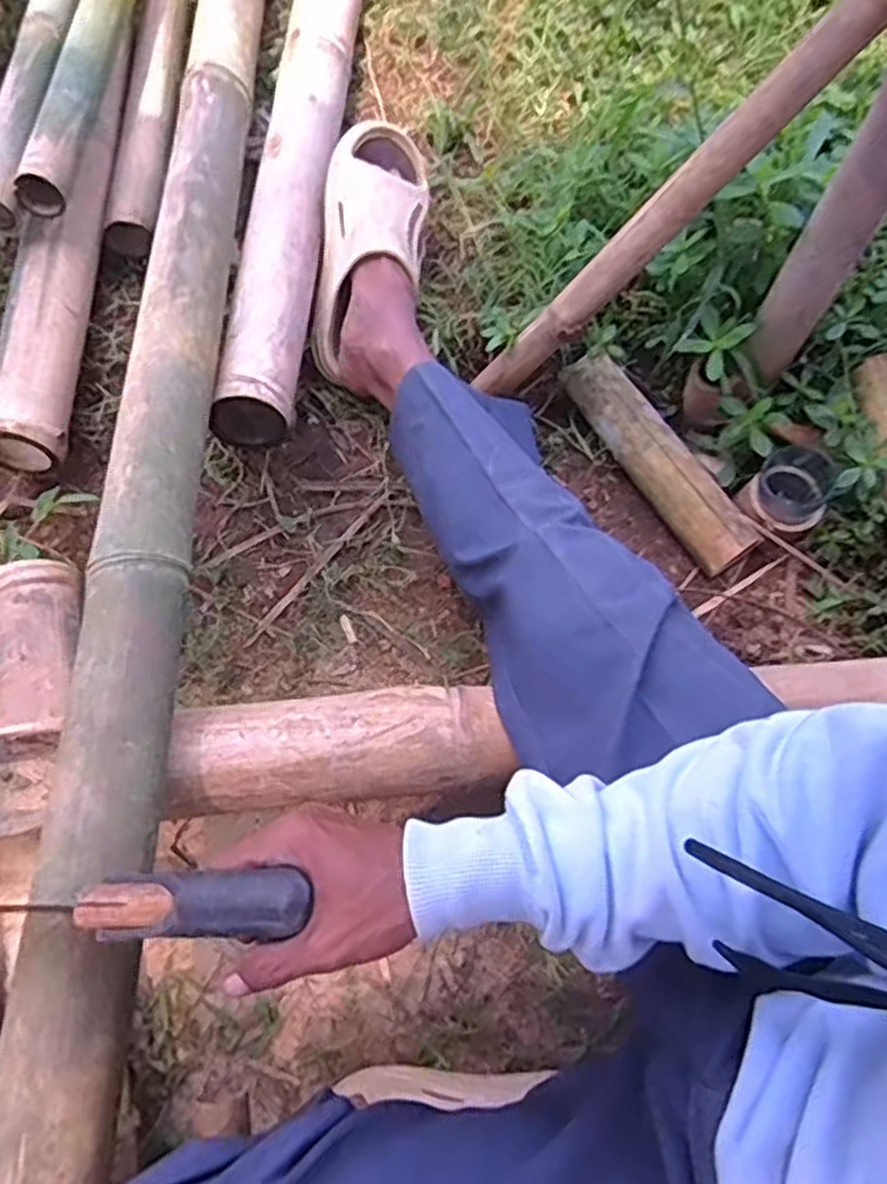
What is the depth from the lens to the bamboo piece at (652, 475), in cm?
84.6
